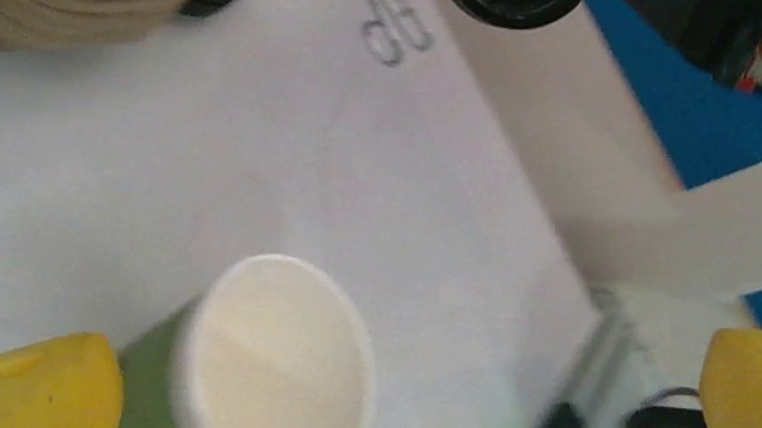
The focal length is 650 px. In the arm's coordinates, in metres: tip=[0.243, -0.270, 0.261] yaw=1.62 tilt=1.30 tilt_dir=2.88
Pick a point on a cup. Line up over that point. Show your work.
Cup: at (250, 389)
Where the gripper would land: below the picture
Error right in the picture ~ 0.076 m
Error up in the picture ~ 0.050 m
Picture right, in the arm's axes = (cos(yaw), sin(yaw)) = (cos(1.62), sin(1.62)) = (-0.049, 0.999)
Picture up, in the arm's axes = (-sin(yaw), cos(yaw)) = (-0.999, -0.049)
Move = error right * picture right + error up * picture up = 0.076 * (-0.049, 0.999) + 0.050 * (-0.999, -0.049) = (-0.054, 0.073) m
Goal = tip + move = (0.243, -0.270) + (-0.054, 0.073) = (0.189, -0.197) m
Length of the move = sqrt((-0.054)**2 + 0.073**2) = 0.091 m
Lined up before moving (within 0.02 m)? 0.091 >= 0.02, so no
